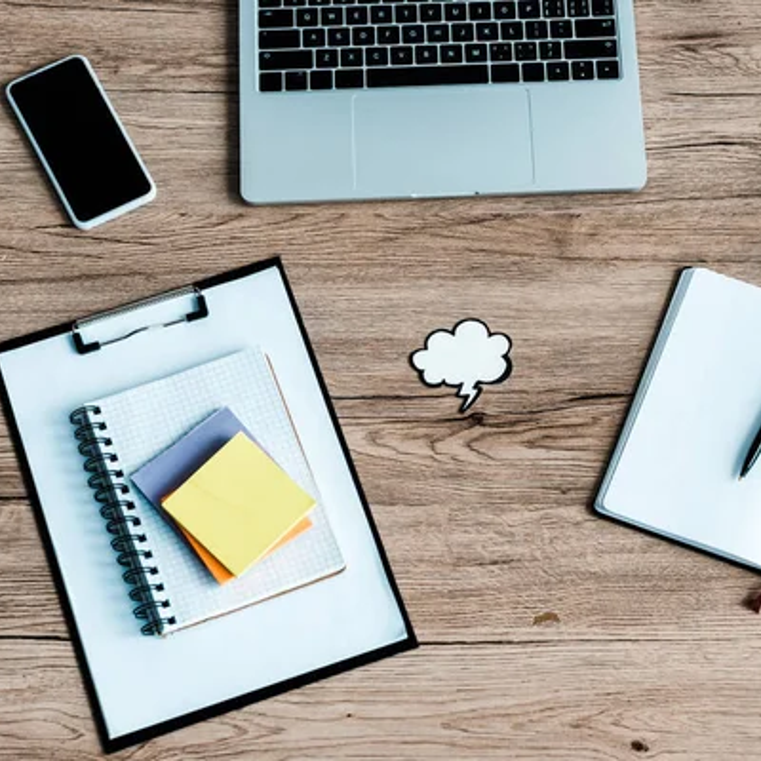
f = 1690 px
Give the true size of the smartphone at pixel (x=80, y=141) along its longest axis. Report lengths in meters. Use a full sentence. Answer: The longest visible dimension of the smartphone at pixel (x=80, y=141) is 0.13 m.
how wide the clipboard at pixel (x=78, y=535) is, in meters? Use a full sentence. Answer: The real-world width of the clipboard at pixel (x=78, y=535) is close to 0.23 m.
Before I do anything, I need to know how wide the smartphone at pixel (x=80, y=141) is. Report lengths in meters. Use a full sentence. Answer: Measured across, the smartphone at pixel (x=80, y=141) comes to 0.07 m.
